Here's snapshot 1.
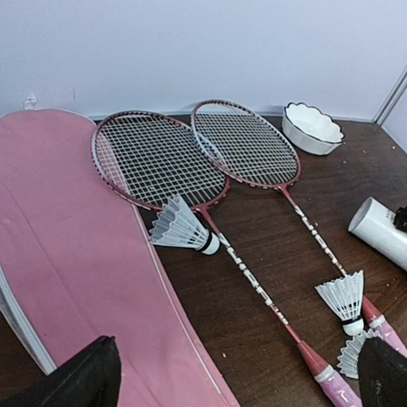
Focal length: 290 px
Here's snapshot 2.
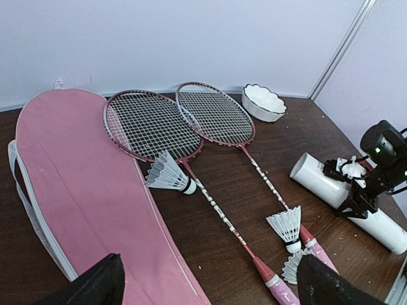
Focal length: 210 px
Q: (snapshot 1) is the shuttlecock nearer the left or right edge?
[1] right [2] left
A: 1
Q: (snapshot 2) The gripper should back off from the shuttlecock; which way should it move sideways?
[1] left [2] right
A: 1
